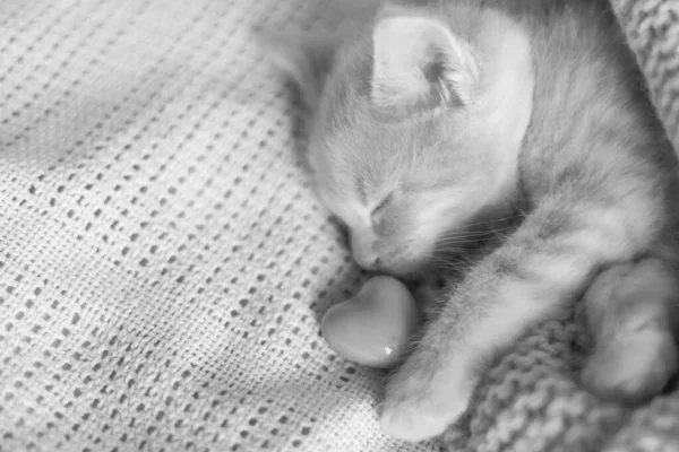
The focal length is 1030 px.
Prompt: Verify: width of the heart-shaped object > 10 mm? (Y/N)
Response: Y

